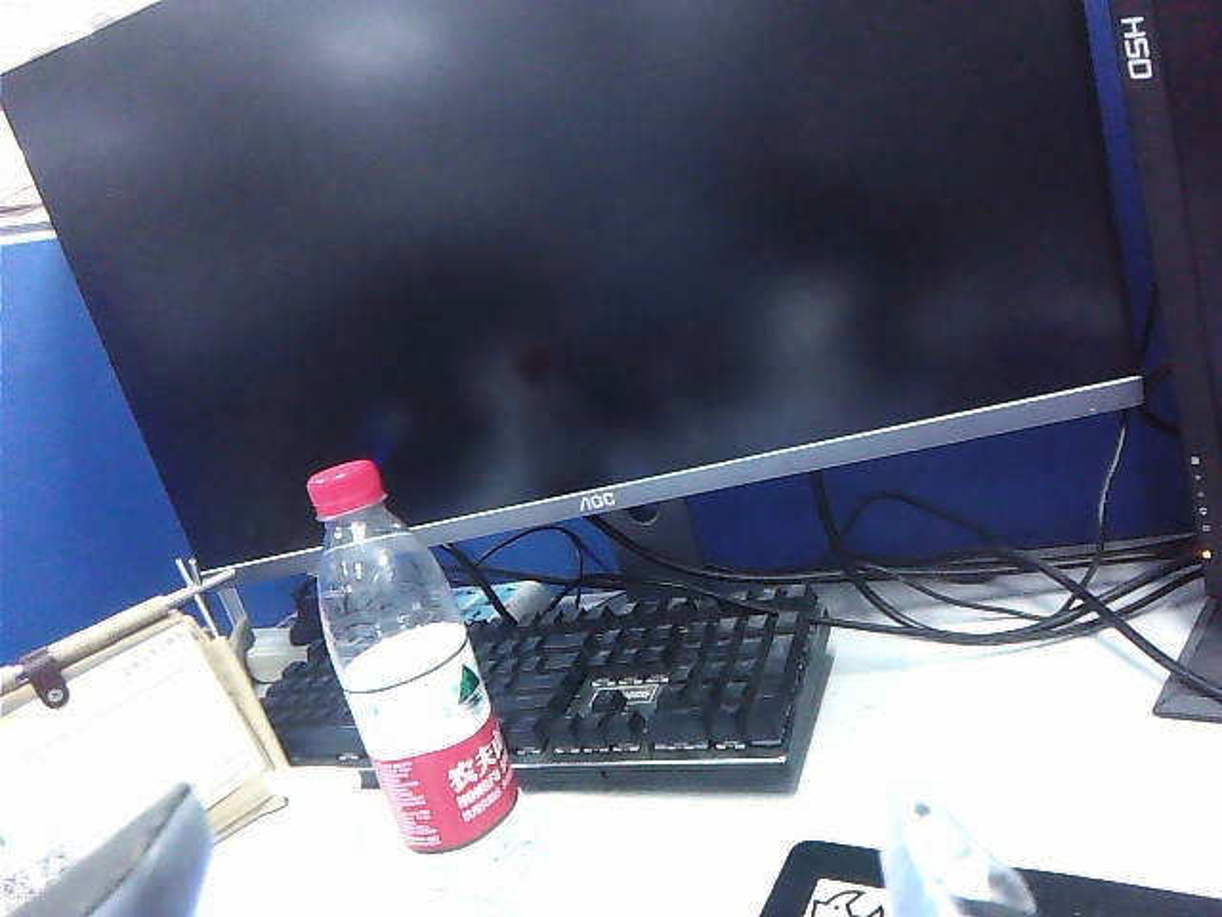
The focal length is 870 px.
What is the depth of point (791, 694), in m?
0.46
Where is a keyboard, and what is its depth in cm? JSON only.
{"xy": [642, 686], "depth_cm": 51.7}
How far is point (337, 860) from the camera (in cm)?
50.3
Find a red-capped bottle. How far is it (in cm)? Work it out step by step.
Position in the image: (392, 621)
Opposite edges: (338, 467), (466, 843)
Apparent size = sqrt((466 - 338)^2 + (843 - 467)^2) = 397 px
Actual size ≈ 19.1 cm
Distance = focal length * actual size / apparent size = 870 * 19.1 / 397 = 41.9 cm
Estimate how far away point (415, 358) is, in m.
0.55
